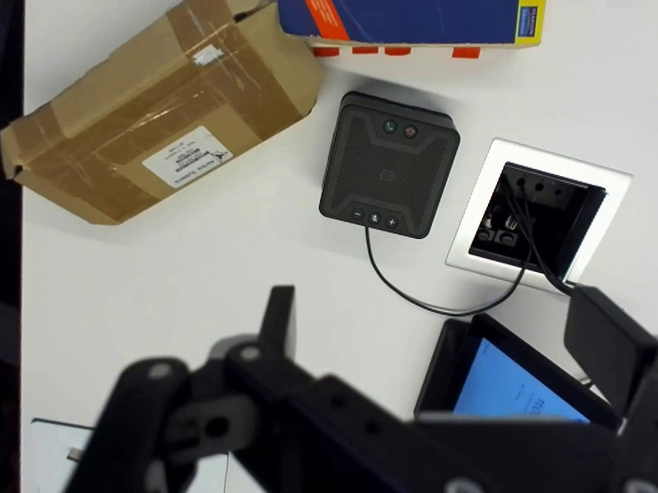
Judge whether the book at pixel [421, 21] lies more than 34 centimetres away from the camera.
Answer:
yes
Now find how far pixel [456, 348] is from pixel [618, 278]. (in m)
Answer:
approx. 0.216 metres
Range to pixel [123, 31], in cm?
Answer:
approx. 52.5 centimetres
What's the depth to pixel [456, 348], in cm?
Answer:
approx. 64.4 centimetres
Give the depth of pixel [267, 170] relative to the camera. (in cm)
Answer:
approx. 57.6 centimetres
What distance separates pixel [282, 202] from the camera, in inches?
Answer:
approx. 23.3 inches
